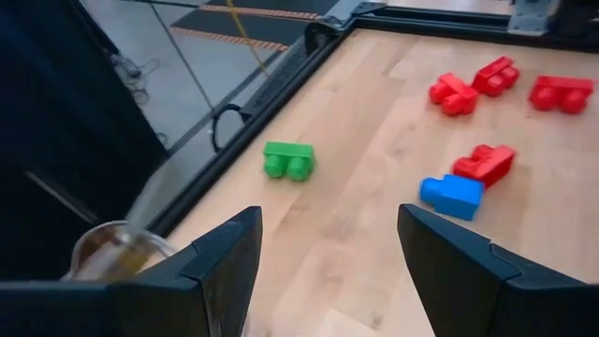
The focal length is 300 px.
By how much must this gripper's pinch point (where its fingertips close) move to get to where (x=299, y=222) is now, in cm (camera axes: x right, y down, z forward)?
(-1.2, 4.0, 24.4)

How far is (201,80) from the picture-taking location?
7.726 feet

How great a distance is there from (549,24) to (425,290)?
24.18 inches

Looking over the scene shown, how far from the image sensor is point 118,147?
142.4 centimetres

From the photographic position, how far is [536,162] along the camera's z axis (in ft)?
1.183

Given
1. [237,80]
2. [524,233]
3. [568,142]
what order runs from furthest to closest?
[237,80] > [568,142] > [524,233]

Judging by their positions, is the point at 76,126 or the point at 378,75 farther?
the point at 76,126

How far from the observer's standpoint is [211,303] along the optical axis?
0.065m

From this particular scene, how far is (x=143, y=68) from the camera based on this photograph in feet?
8.672

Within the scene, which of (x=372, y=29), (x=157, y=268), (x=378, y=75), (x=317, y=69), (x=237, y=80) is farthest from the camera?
(x=237, y=80)

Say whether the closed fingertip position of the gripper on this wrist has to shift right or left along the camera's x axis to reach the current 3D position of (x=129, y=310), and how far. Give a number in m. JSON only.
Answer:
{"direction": "left", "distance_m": 0.033}

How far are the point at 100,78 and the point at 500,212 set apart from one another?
5.041ft

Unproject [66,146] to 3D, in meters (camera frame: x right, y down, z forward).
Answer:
(-0.923, -0.099, 1.179)

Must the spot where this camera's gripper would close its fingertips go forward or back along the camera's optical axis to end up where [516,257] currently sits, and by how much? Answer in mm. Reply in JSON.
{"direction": "back", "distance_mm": 42}

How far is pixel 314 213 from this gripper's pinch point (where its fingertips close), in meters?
0.251

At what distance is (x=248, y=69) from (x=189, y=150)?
3.019 feet

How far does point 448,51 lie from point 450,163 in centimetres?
27.3

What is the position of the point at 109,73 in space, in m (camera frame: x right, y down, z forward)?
(-0.859, -0.440, 1.345)

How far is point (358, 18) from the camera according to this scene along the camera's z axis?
2.085ft

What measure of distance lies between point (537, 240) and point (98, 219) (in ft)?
5.062

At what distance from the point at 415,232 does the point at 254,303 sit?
0.250 metres

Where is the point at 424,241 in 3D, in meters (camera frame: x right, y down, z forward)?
(0.035, 0.020, 0.087)

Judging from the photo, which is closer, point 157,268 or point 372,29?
point 157,268

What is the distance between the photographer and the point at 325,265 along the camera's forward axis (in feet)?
1.033

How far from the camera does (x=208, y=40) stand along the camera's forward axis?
2820 millimetres

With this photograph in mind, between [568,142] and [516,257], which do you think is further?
[568,142]

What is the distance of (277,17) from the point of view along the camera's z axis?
2.937 m
